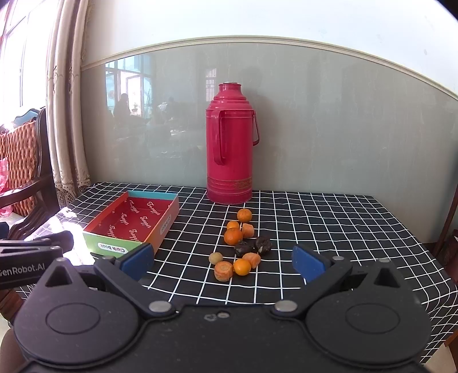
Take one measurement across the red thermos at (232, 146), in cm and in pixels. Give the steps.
Actual span ≈ 36.6 cm
Edges: (232, 82), (232, 204)
Span in pixels = 204 - 82 = 122 px
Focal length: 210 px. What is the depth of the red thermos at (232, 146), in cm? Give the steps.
Depth = focal length · actual span / span in pixels = 210 · 36.6 / 122 = 63.0 cm
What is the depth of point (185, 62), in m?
0.645
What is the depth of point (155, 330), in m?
0.045
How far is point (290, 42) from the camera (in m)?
0.565
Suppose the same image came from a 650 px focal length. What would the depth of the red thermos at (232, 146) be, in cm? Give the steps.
Depth = focal length · actual span / span in pixels = 650 · 36.6 / 122 = 195.0 cm
